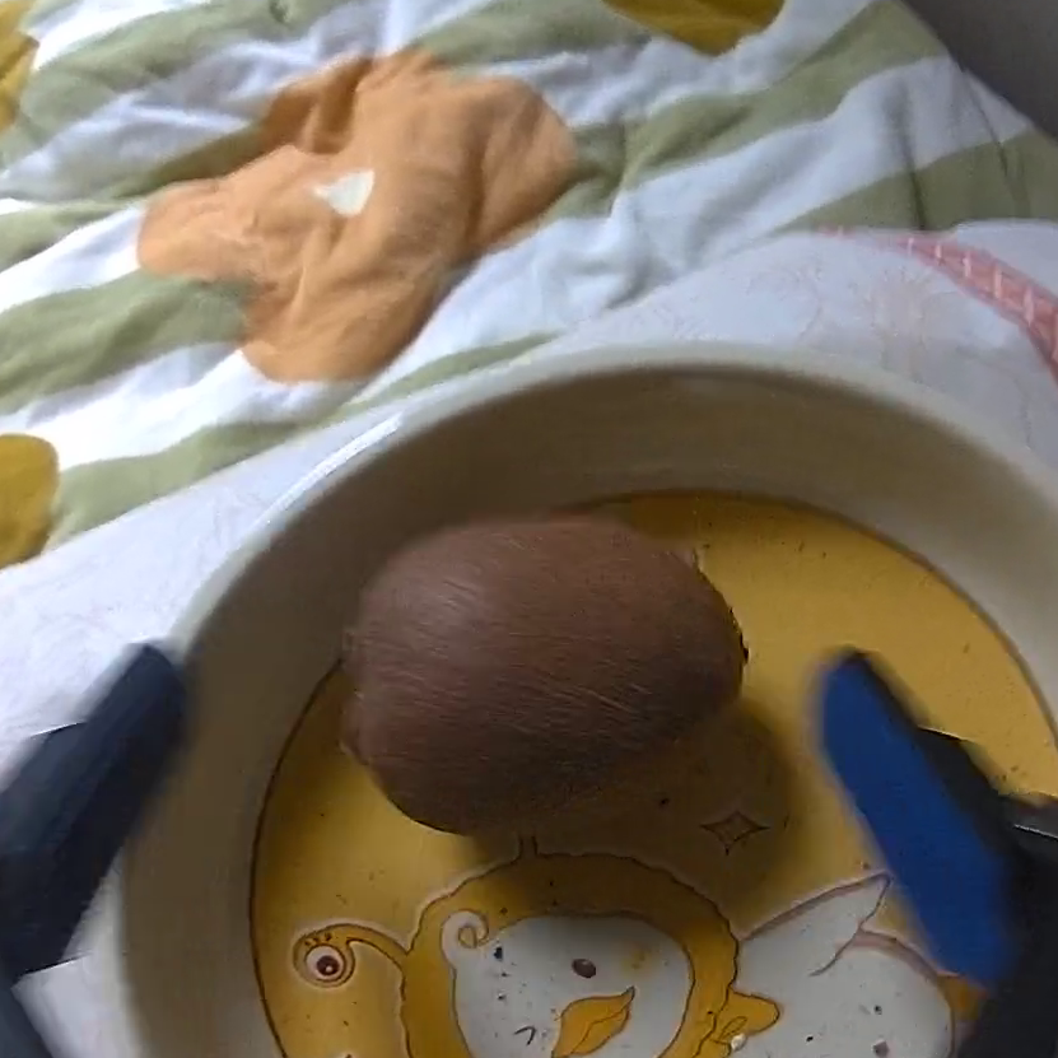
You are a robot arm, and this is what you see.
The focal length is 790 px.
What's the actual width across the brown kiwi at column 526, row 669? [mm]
60
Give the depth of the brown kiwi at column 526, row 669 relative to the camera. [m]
0.103
